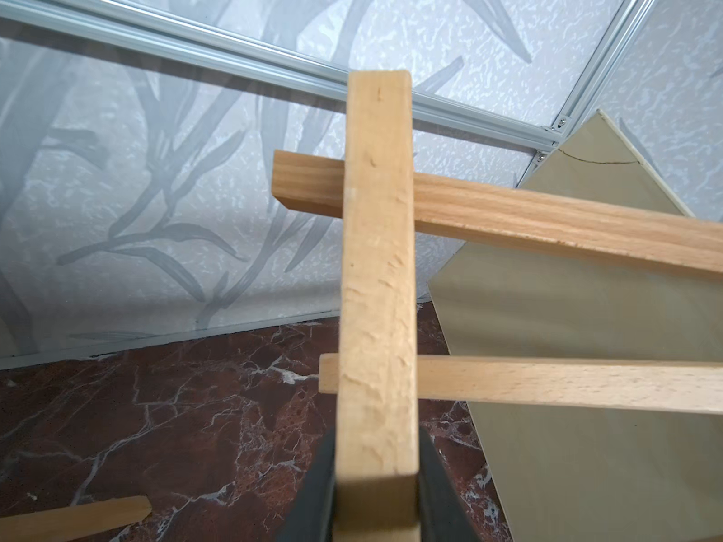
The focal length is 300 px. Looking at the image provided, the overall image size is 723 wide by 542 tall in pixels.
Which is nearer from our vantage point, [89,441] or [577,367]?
[577,367]

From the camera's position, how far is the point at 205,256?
1.496ft

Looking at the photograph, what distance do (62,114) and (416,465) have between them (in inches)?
16.58

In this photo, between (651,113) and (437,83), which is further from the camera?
(651,113)

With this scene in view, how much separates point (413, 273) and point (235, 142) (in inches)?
14.64

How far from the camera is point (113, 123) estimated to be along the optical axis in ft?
1.060

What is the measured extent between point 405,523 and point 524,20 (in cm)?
57.2

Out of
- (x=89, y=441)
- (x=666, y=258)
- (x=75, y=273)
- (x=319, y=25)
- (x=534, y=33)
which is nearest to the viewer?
(x=666, y=258)

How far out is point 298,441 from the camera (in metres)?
0.423

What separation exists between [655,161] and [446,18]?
15.50 inches

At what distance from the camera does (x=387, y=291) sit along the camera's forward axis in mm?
81

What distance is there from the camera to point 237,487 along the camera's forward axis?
0.370 m

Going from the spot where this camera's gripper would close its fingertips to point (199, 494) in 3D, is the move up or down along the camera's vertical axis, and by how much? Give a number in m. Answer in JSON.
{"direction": "down", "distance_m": 0.189}

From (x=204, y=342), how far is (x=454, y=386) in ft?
1.558

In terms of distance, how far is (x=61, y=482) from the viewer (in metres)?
0.337

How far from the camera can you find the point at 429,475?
7.1cm

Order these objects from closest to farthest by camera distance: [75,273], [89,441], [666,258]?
[666,258] < [89,441] < [75,273]

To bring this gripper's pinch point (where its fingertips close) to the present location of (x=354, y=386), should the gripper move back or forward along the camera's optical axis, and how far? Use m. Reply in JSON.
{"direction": "back", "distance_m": 0.018}

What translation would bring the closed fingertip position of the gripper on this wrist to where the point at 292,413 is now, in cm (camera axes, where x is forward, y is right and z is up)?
(35.4, -10.4, -14.4)

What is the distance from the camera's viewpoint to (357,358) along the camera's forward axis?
3.10 inches

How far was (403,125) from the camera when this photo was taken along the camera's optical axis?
0.092 metres

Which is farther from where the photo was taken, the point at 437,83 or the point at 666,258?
the point at 437,83

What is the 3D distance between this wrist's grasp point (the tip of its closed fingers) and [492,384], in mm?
51

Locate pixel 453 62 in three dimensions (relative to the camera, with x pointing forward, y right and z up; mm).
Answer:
(422, 131, 276)

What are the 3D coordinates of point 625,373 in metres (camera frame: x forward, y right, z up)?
(0.108, 0.097, -0.035)

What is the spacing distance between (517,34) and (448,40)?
0.122 metres

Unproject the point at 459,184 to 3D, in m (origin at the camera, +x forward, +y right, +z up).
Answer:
(0.117, 0.039, 0.032)
